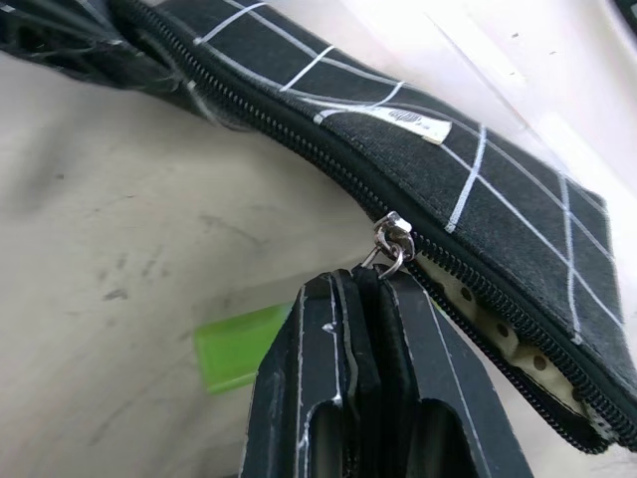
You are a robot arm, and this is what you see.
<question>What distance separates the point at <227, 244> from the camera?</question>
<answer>0.149 meters</answer>
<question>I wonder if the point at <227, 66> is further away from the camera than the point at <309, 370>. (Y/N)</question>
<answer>Y</answer>
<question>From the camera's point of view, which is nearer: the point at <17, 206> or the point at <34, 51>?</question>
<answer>the point at <34, 51></answer>
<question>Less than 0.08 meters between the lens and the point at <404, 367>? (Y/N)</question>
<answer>Y</answer>
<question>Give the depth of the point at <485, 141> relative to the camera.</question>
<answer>0.128 meters</answer>
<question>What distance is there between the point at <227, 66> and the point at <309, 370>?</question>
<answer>0.082 meters</answer>
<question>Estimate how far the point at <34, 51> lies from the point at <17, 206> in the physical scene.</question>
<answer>0.055 meters</answer>
